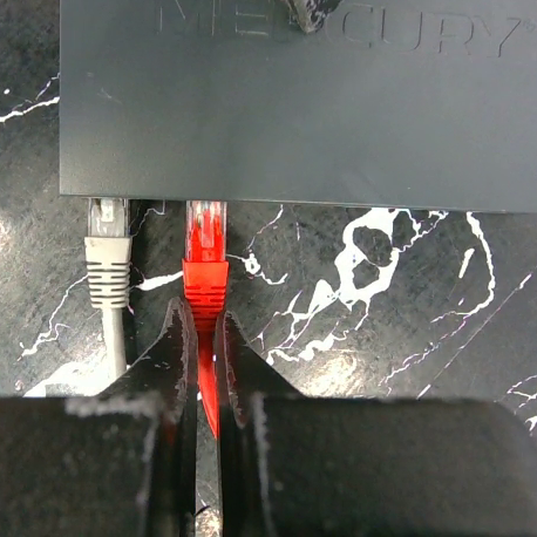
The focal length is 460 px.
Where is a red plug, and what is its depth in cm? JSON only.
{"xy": [205, 266], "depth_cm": 13.6}
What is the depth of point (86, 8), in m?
0.119
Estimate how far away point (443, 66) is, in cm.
12.9
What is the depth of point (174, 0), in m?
0.120
